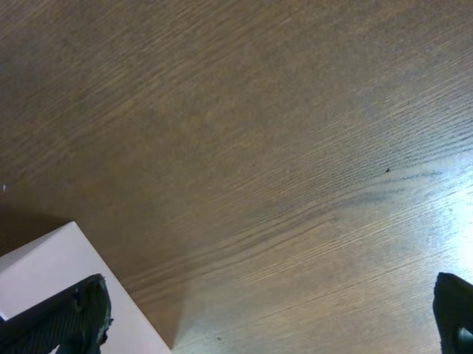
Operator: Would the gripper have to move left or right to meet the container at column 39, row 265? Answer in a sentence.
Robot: In the photo, the container at column 39, row 265 is found to the left of the gripper.
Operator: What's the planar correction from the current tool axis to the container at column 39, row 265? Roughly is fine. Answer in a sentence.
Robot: The in-plane displacement from the gripper axis to the container at column 39, row 265 amounts to 19 centimetres left and 11 centimetres down.
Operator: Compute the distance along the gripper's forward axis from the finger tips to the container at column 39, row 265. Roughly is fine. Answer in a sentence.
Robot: The approach-axis offset between the TCP and the container at column 39, row 265 is 13 centimetres.
